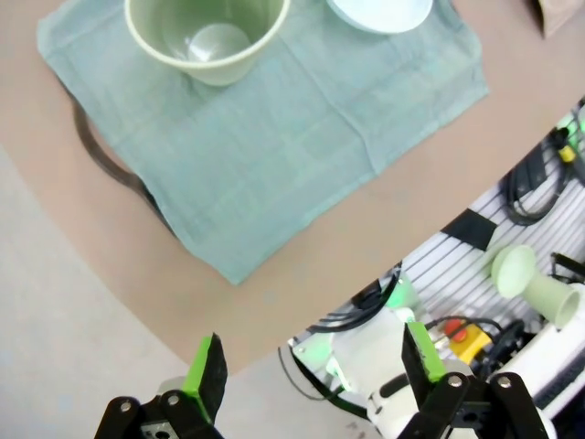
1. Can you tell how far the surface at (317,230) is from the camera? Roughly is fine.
Approx. 358 mm.
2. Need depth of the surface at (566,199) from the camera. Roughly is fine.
Approx. 599 mm.
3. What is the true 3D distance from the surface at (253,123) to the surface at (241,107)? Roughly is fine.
Approx. 19 mm.
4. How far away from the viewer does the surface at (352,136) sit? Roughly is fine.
Approx. 316 mm.
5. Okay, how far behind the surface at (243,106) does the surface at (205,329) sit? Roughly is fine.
Approx. 64 mm.
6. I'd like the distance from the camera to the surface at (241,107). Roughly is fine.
Approx. 304 mm.
